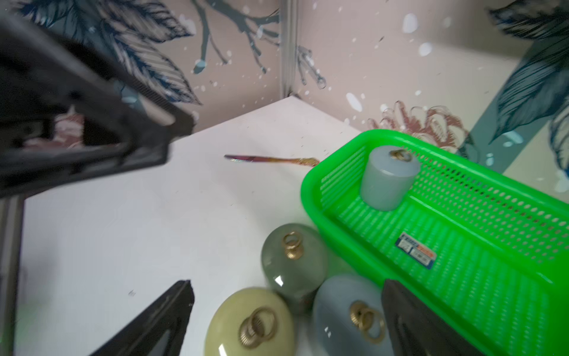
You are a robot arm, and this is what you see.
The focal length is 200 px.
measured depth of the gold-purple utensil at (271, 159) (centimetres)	48
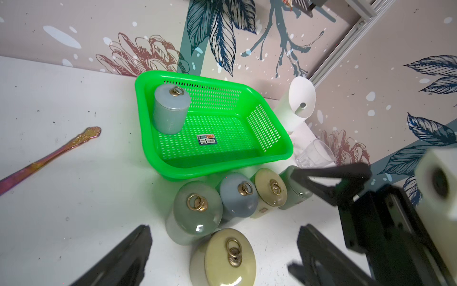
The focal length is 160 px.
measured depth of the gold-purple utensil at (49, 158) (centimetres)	28
